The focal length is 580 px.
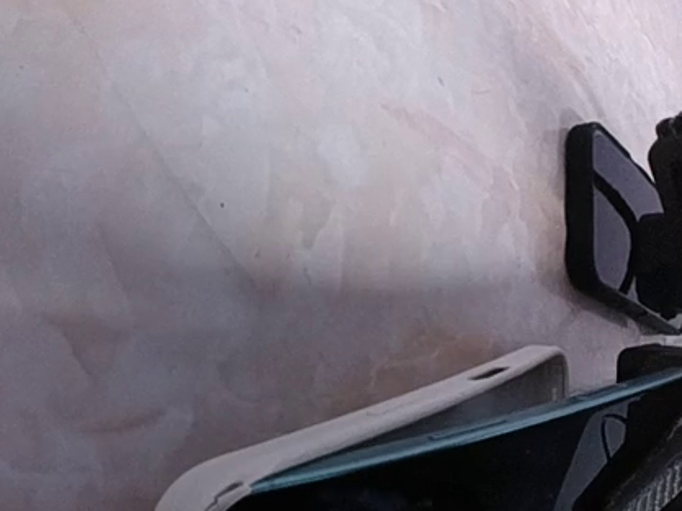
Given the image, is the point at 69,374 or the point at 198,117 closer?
the point at 69,374

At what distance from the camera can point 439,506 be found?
90mm

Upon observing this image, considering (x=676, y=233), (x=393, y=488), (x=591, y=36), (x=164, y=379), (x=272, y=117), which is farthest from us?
(x=591, y=36)

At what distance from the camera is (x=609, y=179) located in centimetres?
23.5

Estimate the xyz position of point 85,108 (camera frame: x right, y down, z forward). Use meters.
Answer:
(-0.049, -0.029, 0.103)

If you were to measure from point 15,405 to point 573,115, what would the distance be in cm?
24.2

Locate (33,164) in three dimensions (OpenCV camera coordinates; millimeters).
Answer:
(-56, -18, 95)

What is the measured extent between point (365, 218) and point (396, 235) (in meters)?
0.01

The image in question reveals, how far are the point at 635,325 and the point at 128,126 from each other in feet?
0.86

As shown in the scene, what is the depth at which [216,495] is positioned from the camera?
0.247ft

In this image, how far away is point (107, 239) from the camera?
10.3 cm

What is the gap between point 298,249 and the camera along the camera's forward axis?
0.13 metres

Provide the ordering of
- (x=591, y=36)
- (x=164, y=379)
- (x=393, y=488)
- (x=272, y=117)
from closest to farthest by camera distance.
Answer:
(x=393, y=488) < (x=164, y=379) < (x=272, y=117) < (x=591, y=36)

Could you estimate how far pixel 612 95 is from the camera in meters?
0.28

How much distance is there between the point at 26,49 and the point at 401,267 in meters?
0.11

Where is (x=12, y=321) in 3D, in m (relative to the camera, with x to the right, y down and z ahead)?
(-0.058, 0.011, 0.090)

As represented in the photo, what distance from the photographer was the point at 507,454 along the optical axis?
0.10m

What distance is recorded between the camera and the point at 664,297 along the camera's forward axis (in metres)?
0.28

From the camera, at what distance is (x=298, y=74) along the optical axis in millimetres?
139

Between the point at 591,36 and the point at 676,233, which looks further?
the point at 591,36

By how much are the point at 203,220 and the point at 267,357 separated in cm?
3.3

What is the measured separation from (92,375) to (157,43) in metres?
0.07
